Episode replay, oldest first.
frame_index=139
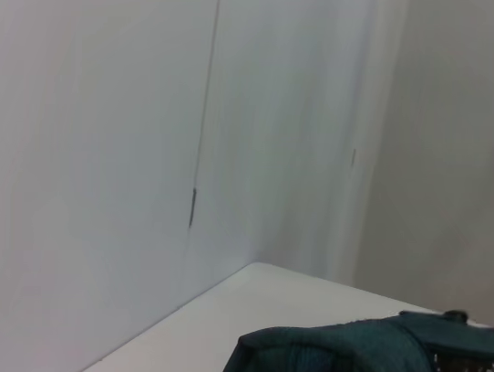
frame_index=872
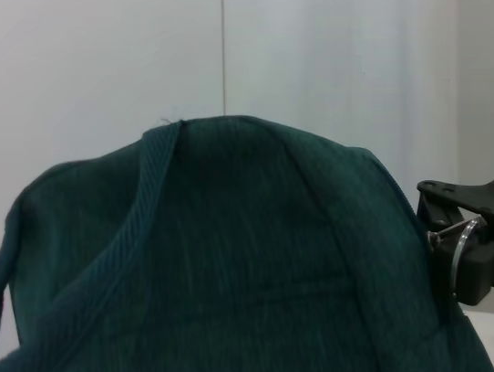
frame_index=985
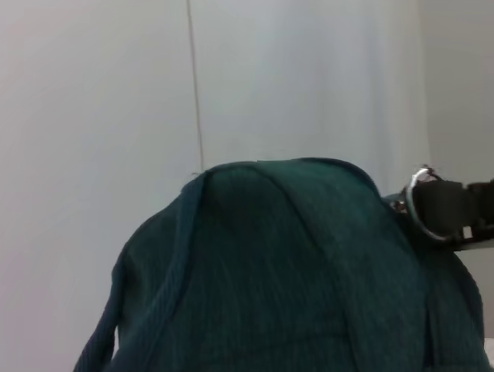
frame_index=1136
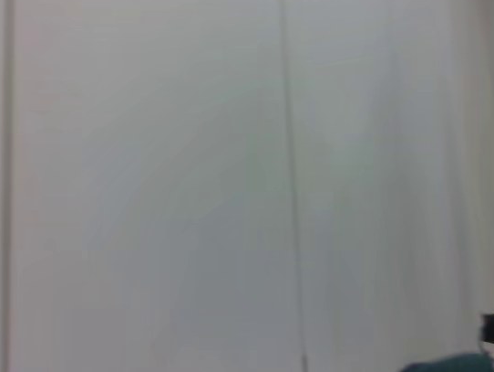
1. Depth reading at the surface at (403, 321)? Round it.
88 centimetres
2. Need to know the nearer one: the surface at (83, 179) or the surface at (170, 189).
the surface at (83, 179)
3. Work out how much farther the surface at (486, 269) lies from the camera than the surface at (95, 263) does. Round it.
85 centimetres
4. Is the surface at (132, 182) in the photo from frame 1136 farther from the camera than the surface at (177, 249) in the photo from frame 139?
no
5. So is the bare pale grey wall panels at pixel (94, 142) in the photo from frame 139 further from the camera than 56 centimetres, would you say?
no
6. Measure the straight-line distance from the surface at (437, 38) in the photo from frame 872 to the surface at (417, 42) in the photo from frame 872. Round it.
15 centimetres
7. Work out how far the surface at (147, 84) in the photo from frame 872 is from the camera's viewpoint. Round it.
56 centimetres
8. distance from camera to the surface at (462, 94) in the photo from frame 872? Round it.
152 centimetres
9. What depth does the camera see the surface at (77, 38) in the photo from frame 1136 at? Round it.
45 centimetres
